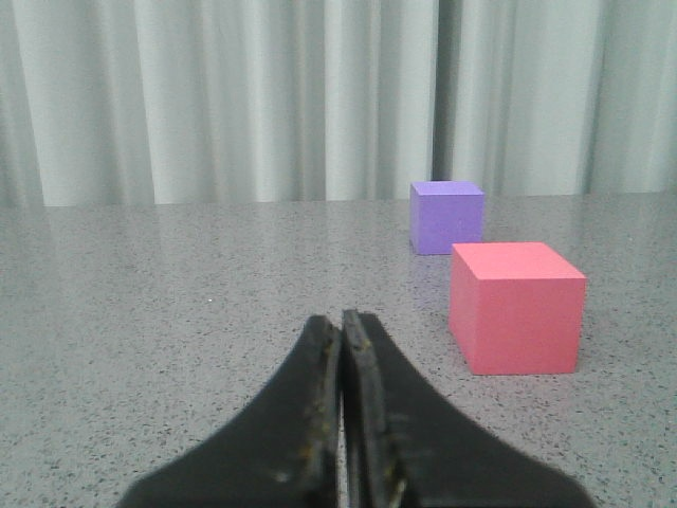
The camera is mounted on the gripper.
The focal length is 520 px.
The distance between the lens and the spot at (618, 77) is 72.7 cm.
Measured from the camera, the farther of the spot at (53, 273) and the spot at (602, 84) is the spot at (602, 84).
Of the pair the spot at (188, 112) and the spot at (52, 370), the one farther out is the spot at (188, 112).
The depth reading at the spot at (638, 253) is 49.2 cm.
